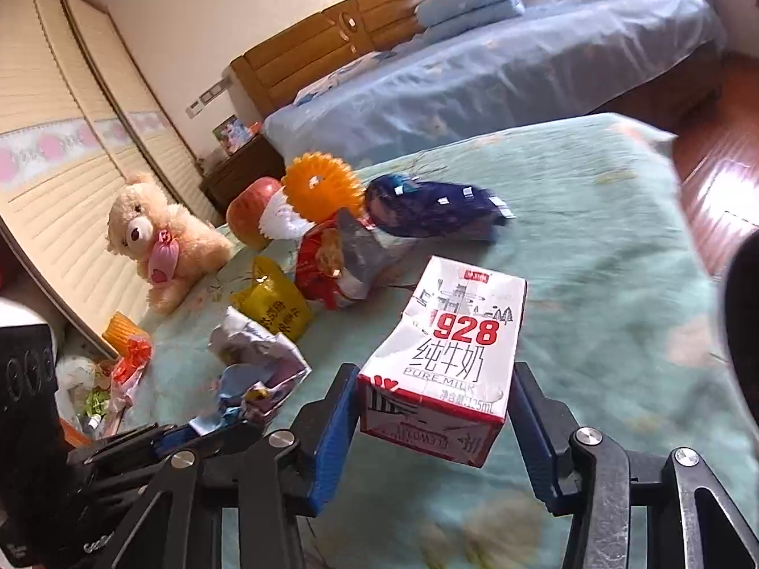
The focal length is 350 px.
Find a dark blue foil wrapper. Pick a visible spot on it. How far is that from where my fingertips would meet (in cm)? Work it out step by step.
Where the fingertips would meet: at (433, 377), depth ~ 12.9 cm
Dark blue foil wrapper: at (406, 207), depth ~ 24.1 cm
Ahead = object depth - fingertip depth = 24.1 - 12.9 = 11.2 cm
Right of the fingertips ~ -1.8 cm
Down from the fingertips ~ -8.8 cm
Total distance = sqrt(ahead**2 + right**2 + down**2) = sqrt(11.2**2 + (-1.8)**2 + (-8.8)**2) = 14.4 cm
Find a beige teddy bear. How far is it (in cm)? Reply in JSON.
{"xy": [172, 246], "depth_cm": 41.0}
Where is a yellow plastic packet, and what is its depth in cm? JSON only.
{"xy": [273, 302], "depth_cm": 24.0}
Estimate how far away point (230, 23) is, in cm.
167.4
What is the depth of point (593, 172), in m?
0.244
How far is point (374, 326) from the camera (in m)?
0.229
